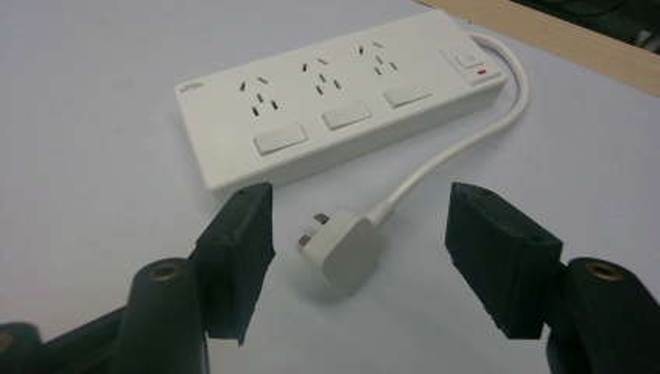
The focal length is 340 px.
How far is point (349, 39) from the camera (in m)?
0.250
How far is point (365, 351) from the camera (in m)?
0.170
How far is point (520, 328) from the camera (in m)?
0.073
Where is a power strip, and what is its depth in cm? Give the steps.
Location: (294, 112)
Endpoints: (193, 145), (488, 58)
Span in pixels = sqrt((488 - 193)^2 + (145 - 58)^2) = 308 px
Physical span: about 21.0 cm
Distance = focal length * physical span / span in pixels = 340 * 21.0 / 308 = 23.2 cm
